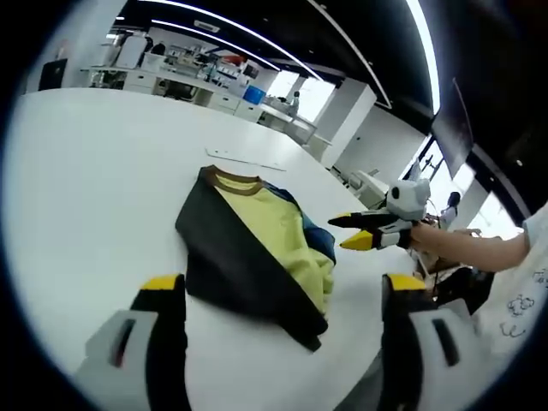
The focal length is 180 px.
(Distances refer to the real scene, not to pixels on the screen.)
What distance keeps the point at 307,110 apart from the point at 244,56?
361.2 cm

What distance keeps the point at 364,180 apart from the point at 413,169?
1480 millimetres

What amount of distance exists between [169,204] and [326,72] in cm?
591.5

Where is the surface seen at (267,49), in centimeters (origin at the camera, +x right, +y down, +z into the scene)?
(-50.6, -529.1, 464.9)

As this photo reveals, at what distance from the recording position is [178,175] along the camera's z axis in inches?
12.29

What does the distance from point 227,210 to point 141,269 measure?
154 mm

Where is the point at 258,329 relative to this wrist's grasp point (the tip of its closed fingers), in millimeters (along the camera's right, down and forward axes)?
(-25, 99, 46)

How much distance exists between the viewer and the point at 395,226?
250mm

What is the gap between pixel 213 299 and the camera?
16.8 centimetres

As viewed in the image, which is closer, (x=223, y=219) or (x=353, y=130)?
(x=223, y=219)

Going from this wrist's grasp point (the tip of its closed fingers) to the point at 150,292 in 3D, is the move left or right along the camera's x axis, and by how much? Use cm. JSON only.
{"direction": "left", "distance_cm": 6.8}

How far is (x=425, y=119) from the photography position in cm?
314.5

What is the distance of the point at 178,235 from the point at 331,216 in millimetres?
432

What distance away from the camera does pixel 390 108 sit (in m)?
4.054

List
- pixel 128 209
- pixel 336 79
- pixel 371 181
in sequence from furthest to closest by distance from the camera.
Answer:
pixel 336 79
pixel 371 181
pixel 128 209

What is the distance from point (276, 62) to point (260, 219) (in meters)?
7.742

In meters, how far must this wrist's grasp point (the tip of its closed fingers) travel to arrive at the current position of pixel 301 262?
0.088

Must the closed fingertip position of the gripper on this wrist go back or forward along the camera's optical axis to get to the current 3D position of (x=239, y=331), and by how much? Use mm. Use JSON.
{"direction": "forward", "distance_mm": 33}

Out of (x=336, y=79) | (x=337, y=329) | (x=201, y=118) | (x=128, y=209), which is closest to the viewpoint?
(x=128, y=209)

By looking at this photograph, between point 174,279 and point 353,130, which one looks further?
point 353,130

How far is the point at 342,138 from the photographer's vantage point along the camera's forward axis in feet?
13.965

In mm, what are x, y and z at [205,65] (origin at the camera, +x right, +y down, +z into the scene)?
(-2438, -4279, 4135)

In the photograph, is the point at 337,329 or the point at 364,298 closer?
the point at 337,329

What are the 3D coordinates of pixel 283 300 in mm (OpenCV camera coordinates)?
(2, 109, 175)

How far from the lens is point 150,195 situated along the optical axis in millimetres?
235

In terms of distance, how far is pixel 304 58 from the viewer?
168.73 inches

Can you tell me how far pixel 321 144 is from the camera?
3753 mm
